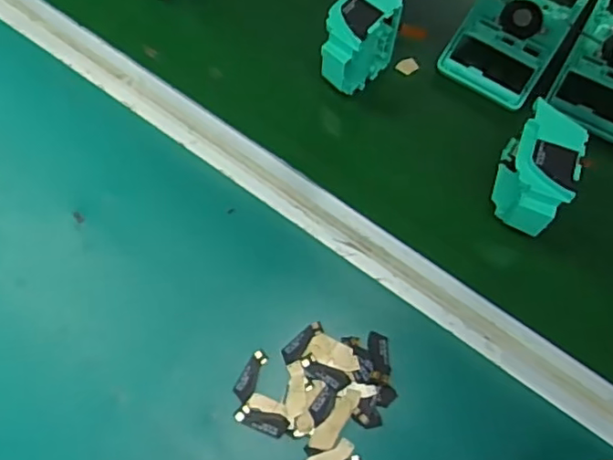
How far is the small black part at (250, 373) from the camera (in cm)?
41.7
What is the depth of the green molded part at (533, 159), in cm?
42.6
